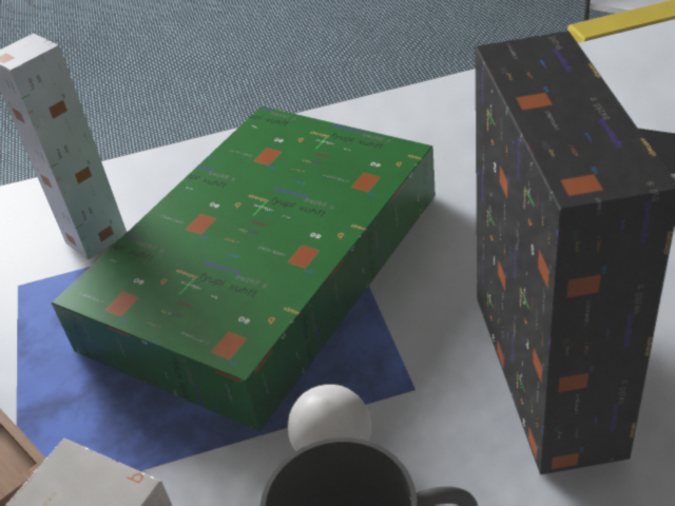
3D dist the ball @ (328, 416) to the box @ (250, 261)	16.4 cm
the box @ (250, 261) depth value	68.2 cm
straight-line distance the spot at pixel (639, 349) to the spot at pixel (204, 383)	29.9 cm
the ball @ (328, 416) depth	56.8 cm
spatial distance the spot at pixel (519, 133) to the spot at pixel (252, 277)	26.5 cm
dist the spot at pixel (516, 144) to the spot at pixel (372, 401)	23.9 cm
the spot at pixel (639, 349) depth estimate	50.6 cm
